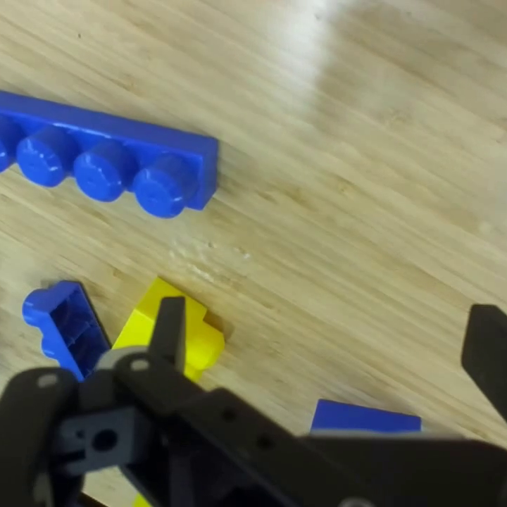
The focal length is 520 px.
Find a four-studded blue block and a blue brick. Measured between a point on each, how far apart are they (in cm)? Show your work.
Four-studded blue block: at (121, 153), depth ~ 24.9 cm
Blue brick: at (58, 312), depth ~ 34.6 cm
Difference across the image ~ 10.8 cm
Depth difference = 34.6 - 24.9 = 9.7 cm
Straight-line distance = sqrt(difference across the image**2 + depth difference**2) = sqrt(10.8**2 + 9.7**2) = 14.5 cm
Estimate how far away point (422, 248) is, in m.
0.25
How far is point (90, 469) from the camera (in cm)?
11.5
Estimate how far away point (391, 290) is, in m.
0.27
